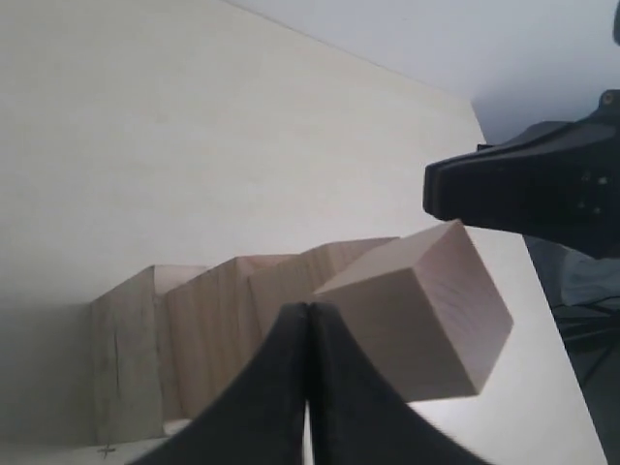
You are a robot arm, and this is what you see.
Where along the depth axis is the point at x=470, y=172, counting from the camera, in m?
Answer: 0.192 m
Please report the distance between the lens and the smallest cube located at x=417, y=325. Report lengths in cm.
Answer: 13.0 cm
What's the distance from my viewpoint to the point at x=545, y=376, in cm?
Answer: 68.2 cm
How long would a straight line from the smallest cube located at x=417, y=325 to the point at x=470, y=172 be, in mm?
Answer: 85 mm
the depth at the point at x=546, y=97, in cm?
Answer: 95.5 cm
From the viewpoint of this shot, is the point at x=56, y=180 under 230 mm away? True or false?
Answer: false
